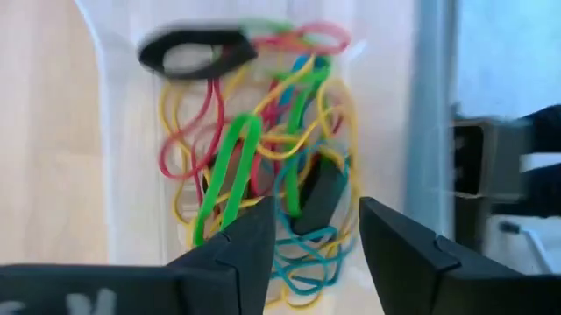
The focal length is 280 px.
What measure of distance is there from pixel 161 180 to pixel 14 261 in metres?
0.09

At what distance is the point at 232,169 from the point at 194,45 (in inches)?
2.69

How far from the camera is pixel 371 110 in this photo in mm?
191

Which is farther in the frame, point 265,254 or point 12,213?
point 12,213

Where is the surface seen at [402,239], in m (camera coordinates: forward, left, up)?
(0.072, -0.030, -0.020)

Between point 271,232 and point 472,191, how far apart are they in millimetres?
124

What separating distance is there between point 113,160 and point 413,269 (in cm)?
16.4

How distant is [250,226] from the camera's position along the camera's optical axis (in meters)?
0.08

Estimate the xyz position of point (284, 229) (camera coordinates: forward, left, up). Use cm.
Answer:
(16.2, -0.1, -3.9)

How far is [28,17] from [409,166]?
0.25 m

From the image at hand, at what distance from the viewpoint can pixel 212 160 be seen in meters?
0.15

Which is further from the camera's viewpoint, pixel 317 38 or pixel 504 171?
pixel 317 38

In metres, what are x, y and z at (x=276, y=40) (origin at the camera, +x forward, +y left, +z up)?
(0.176, 0.004, 0.075)

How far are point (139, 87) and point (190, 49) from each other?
38 millimetres

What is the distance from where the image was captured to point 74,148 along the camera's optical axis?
0.528 ft

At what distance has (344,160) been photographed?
0.16 metres

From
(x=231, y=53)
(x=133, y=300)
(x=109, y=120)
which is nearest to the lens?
(x=133, y=300)

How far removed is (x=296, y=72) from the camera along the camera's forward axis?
0.15 meters

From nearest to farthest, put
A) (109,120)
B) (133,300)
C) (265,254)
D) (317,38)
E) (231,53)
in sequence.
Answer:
(133,300) < (265,254) < (231,53) < (109,120) < (317,38)

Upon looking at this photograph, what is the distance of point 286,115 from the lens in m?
0.15

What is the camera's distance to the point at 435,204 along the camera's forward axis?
181 mm

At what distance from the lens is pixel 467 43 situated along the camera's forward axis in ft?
0.65
